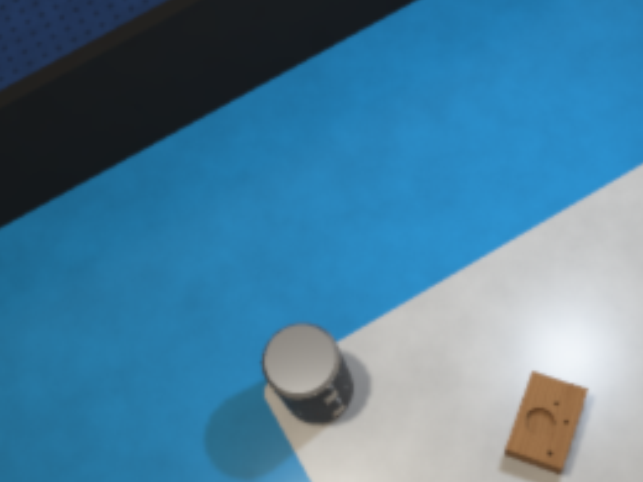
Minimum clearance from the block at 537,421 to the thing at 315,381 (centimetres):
16.1 centimeters
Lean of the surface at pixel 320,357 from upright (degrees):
89°
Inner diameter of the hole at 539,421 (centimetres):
2.8 centimeters
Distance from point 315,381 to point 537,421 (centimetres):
22.3 centimeters
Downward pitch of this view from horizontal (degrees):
64°
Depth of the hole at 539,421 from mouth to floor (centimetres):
1.0 centimeters
